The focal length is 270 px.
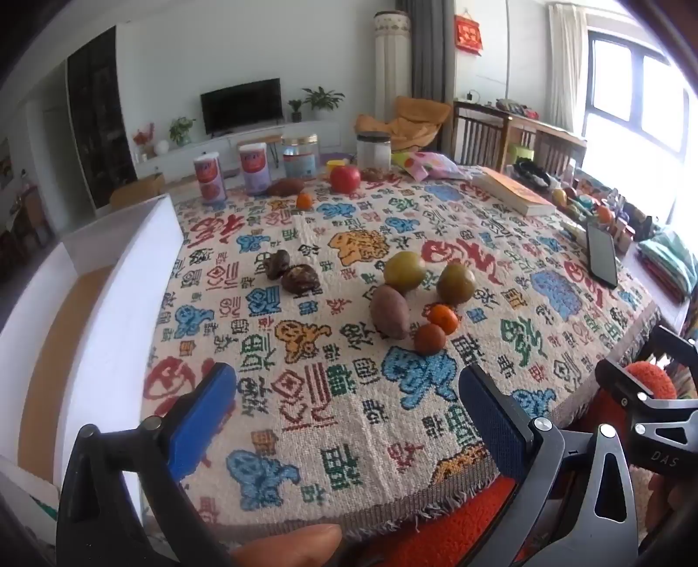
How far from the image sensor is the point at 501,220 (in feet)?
1.548

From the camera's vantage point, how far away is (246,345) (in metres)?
0.272

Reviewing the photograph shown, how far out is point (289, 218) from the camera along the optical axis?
48.0cm

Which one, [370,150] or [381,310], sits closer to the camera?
[381,310]

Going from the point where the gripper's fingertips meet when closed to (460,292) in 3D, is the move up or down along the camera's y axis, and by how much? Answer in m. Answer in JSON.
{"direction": "up", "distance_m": 0.031}

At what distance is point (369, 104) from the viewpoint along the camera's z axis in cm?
251.7

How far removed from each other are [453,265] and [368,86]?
3060 mm

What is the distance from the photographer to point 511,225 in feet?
1.508

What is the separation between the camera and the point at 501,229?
0.444 meters

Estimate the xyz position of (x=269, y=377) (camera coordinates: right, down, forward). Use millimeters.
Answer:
(-73, 86, 244)

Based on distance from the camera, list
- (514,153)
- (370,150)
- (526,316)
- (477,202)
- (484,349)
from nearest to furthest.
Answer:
(484,349)
(526,316)
(477,202)
(370,150)
(514,153)

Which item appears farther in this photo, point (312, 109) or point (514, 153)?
point (312, 109)

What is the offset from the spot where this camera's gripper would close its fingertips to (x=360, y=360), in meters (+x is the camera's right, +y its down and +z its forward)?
(0.015, 0.035, 0.127)

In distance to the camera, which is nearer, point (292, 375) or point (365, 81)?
point (292, 375)

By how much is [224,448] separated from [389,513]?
14.8 cm

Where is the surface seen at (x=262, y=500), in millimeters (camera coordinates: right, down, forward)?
(-65, 165, 156)

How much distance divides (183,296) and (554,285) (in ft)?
1.815

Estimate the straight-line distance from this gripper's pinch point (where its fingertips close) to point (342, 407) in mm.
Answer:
113

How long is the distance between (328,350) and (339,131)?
2997mm

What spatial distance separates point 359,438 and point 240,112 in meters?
3.038

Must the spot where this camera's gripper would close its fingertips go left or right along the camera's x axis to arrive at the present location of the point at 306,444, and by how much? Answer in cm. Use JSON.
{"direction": "left", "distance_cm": 3.2}

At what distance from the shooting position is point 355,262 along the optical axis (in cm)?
37.2

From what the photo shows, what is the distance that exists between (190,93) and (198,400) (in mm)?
3202

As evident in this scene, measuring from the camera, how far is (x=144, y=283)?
276 mm

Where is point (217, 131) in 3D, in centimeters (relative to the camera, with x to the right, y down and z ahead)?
(-136.5, -167.2, 228.2)

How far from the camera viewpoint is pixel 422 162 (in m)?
0.598

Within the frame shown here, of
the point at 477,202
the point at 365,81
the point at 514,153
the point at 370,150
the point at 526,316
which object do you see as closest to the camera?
the point at 526,316
